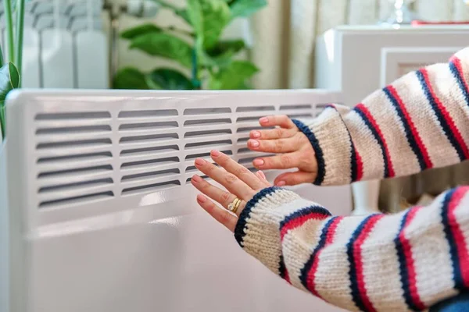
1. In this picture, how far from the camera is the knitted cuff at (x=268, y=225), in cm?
It's 102.1 centimeters away.
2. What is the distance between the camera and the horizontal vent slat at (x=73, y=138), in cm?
Estimated at 98.6 centimeters.
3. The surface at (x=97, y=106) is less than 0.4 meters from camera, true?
no
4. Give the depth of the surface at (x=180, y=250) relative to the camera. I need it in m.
Maybe 1.112 meters.
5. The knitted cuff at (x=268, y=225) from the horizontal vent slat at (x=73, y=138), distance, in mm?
Best guess: 261 millimeters.
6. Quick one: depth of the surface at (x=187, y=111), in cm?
Roughly 112.6 centimeters from the viewpoint.
